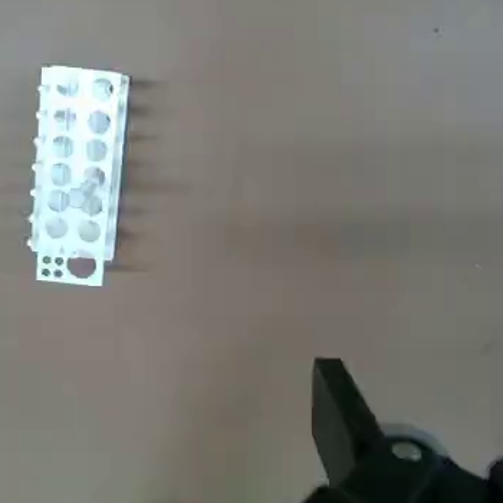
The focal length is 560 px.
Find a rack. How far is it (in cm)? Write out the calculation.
Pixel: (81, 178)
Opposite edges: (69, 282), (86, 69)
Apparent size = √((86 − 69)² + (282 − 69)²) = 214 px
Real size ≈ 21.9 cm
Depth = focal length × real size ÷ apparent size = 560 × 21.9 ÷ 214 = 57.3 cm
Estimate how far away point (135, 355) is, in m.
0.700
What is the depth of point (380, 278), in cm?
68.3
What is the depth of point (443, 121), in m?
0.652
